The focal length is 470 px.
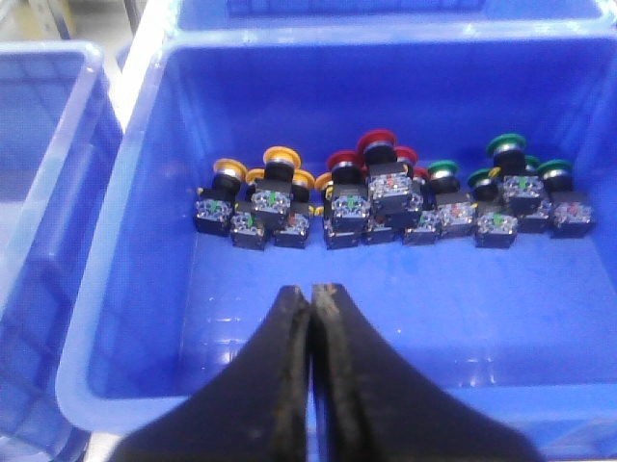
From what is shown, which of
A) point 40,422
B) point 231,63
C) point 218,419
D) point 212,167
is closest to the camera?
point 218,419

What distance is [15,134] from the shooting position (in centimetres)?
48.0

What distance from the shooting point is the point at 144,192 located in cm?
34.0

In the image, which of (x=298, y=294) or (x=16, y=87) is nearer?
(x=298, y=294)

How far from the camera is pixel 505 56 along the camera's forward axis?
1.408 feet

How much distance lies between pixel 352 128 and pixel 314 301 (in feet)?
1.29

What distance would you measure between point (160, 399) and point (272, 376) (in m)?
0.18

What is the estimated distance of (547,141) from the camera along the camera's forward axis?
1.677ft

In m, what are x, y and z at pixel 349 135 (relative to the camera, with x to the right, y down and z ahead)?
(0.042, -0.078, 0.497)

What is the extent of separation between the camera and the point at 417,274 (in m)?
0.45

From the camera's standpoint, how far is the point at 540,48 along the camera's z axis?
0.42 m

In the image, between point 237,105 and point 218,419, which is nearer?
point 218,419

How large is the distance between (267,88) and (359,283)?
0.673 feet

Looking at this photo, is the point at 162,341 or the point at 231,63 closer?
the point at 162,341

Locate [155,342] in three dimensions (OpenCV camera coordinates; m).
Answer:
(-0.114, 0.098, 0.352)

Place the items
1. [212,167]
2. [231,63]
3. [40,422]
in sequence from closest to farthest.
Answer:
[40,422] < [231,63] < [212,167]

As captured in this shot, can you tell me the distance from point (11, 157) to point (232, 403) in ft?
1.75

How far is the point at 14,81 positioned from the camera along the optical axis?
1.419 feet

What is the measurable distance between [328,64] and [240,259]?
7.99 inches

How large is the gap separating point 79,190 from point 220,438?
1.074 ft

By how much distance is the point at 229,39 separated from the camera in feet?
1.37

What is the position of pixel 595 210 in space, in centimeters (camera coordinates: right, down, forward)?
(27.8, 0.1, 46.4)

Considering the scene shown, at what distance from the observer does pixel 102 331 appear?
0.874 ft
